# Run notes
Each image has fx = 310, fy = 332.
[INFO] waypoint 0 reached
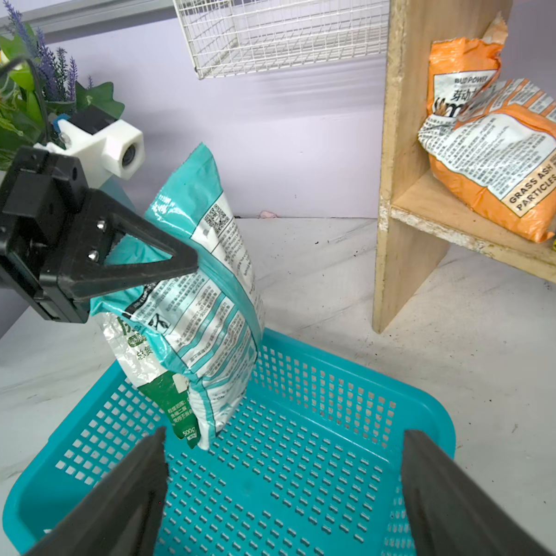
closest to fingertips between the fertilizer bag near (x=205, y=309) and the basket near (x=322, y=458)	fertilizer bag
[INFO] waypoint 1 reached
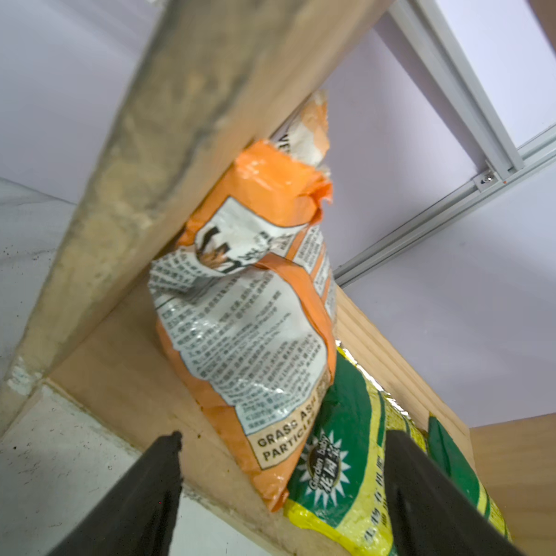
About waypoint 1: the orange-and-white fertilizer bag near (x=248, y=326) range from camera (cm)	14
